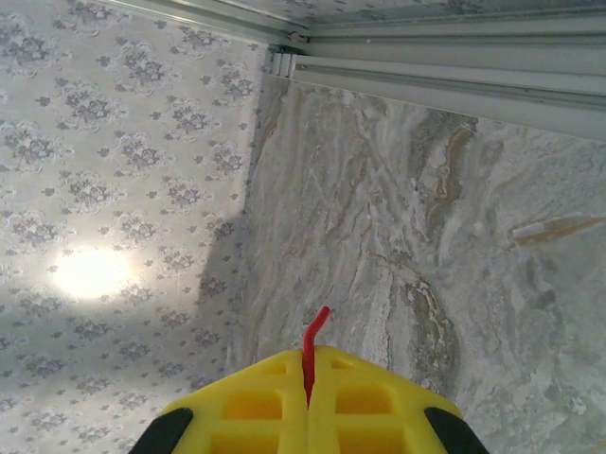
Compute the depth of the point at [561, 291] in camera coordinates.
8.4 inches.
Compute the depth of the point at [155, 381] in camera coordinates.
27.2 inches.
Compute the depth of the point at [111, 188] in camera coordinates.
20.6 inches.
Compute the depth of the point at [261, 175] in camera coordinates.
22.0 inches.
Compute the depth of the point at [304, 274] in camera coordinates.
18.1 inches.
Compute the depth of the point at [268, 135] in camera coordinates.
21.2 inches.
